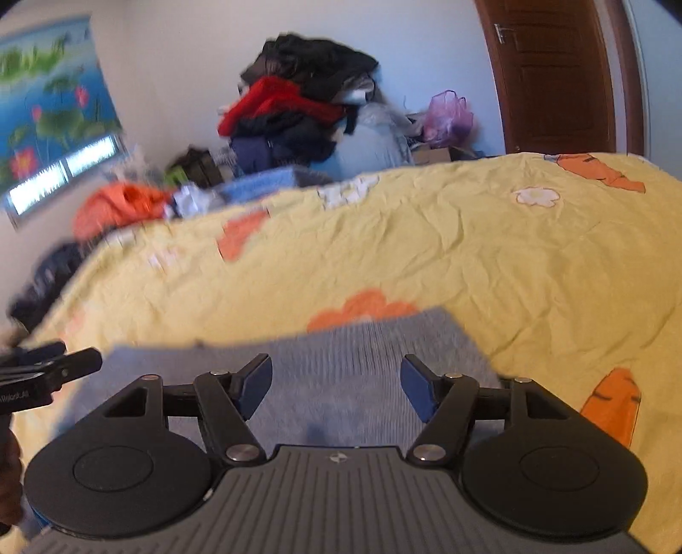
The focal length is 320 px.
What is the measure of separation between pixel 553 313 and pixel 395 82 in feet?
6.742

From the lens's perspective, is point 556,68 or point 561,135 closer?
point 556,68

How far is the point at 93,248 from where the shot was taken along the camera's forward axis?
2.218ft

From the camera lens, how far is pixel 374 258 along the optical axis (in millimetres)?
338

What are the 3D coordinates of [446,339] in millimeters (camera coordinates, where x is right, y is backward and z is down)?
(77, -214, 38)

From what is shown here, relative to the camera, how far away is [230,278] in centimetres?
40.2

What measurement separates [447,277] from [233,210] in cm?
49.3

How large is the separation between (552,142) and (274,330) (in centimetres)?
221.5

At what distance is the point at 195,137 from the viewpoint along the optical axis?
2325 mm

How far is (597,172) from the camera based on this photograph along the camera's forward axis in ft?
1.098

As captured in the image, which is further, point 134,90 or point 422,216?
point 134,90

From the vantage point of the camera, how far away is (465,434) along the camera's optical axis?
0.062 metres

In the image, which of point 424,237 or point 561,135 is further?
point 561,135

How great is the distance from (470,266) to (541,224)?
0.108 m

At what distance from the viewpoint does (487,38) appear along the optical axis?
1.354 meters

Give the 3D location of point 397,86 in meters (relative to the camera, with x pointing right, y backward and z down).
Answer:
(0.389, -1.757, -1.299)

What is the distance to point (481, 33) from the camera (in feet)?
4.470

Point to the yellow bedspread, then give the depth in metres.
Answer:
(489, 264), 0.269 metres
